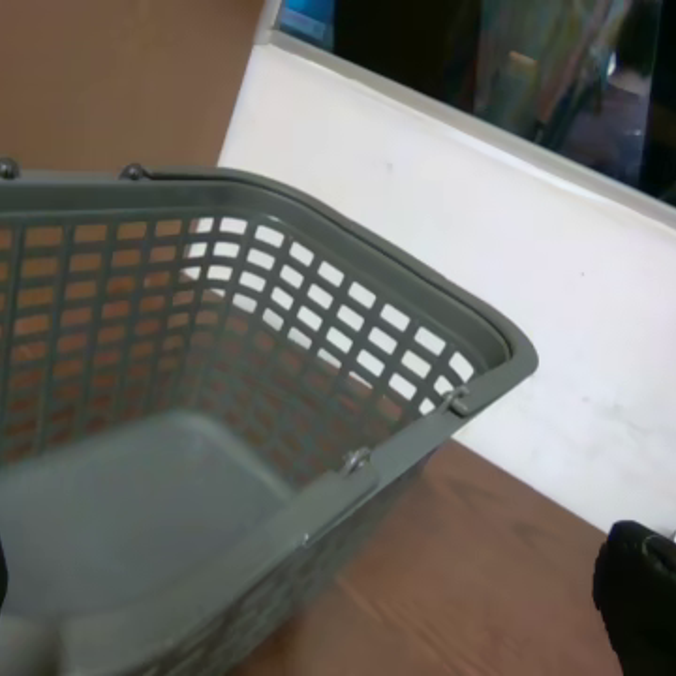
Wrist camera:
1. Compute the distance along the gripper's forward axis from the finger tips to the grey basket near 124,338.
Around 369 millimeters forward.
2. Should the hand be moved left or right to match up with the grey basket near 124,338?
Going by the photo, left.
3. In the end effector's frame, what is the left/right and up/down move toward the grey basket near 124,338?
The gripper should go 138 millimeters left and 144 millimeters down.
